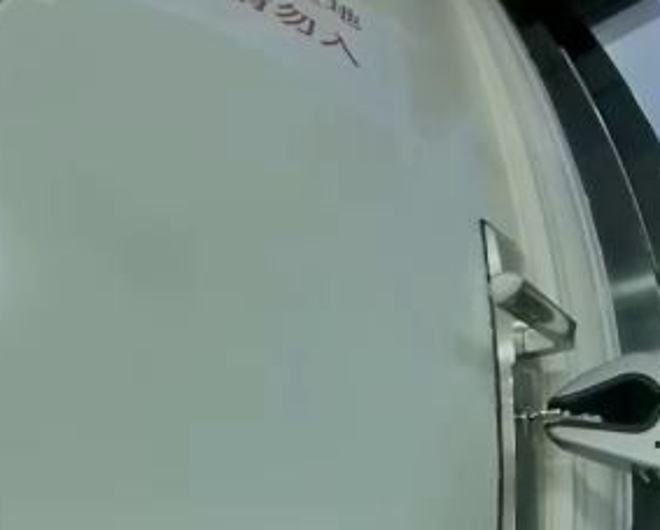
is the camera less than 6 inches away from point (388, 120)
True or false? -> False.
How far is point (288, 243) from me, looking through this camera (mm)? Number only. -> 209
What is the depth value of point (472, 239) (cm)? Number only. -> 33.7
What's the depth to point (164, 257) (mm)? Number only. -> 165
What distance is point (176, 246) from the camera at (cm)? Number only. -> 17.1
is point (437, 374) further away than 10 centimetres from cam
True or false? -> True.
